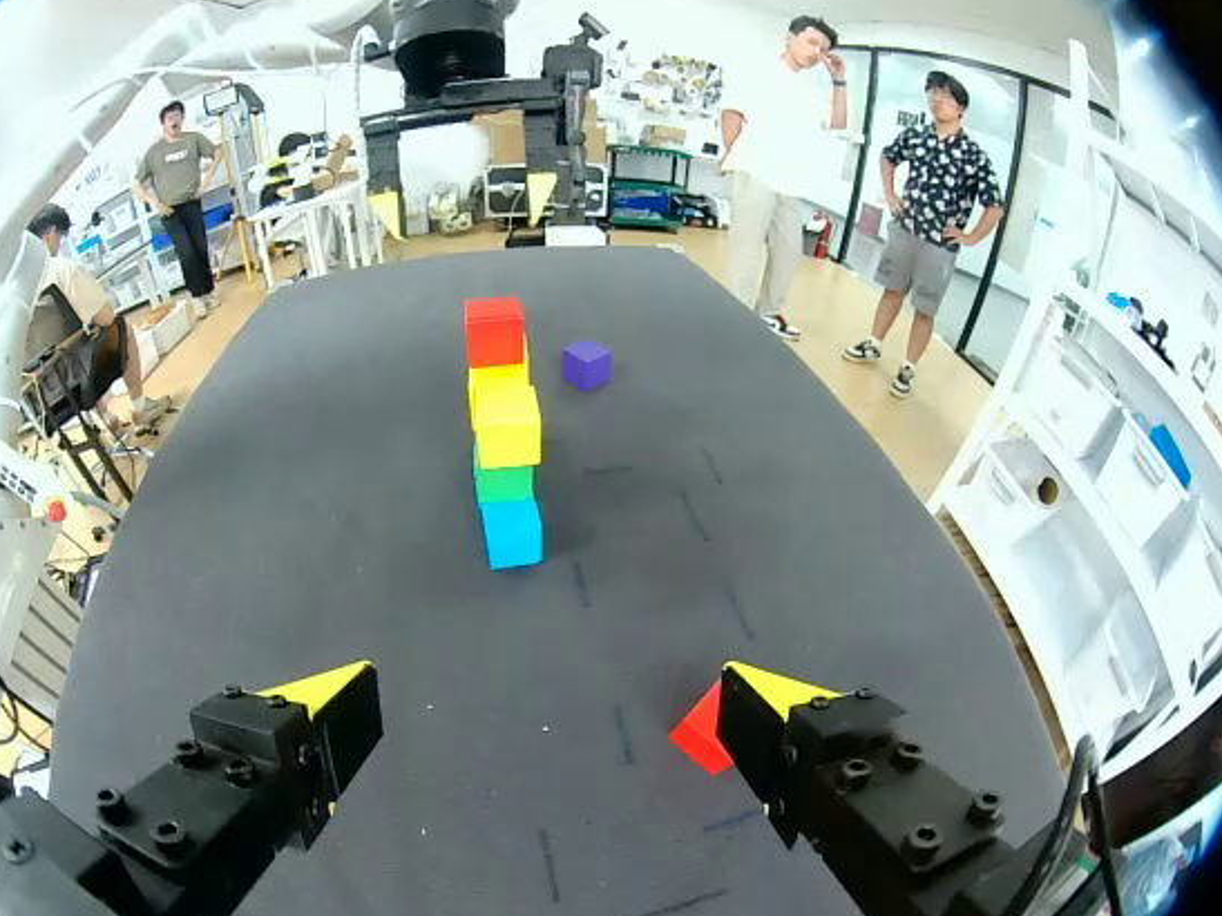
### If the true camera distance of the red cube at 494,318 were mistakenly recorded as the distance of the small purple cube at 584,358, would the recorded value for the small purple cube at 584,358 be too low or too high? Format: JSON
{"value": "too low"}

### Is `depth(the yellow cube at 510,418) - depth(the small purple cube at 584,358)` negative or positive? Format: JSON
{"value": "negative"}

